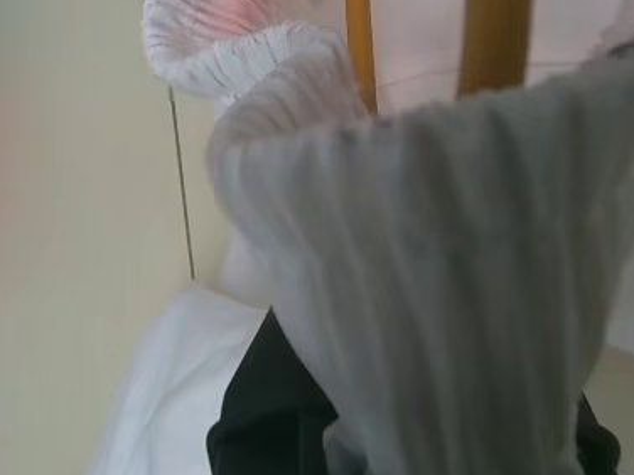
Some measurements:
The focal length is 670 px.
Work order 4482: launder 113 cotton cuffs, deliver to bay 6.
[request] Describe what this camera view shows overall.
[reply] Pale ribbed fabric fills much of the view, with a black object partly hidden behind its lower part. White material lies at the lower left beside a cream-coloured surface with a thin dark line on it. Two yellowish-brown bars show at the top in front of a pale background.
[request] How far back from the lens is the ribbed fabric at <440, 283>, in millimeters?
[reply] From the viewpoint of this photo, the ribbed fabric at <440, 283> is 67 mm away.
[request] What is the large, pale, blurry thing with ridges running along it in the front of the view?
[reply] It looks like a piece of ribbed, light grey or white fabric.
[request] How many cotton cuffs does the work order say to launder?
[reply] The work order says to launder 113 cotton cuffs.
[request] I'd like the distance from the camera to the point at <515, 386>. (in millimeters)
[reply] Looking through the camera, the point at <515, 386> is about 66 mm away.
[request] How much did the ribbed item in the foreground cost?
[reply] The photo doesn't show a price, so I can't tell what it cost.
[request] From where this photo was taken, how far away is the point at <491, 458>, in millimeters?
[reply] The point at <491, 458> lies at roughly 65 mm from the camera.
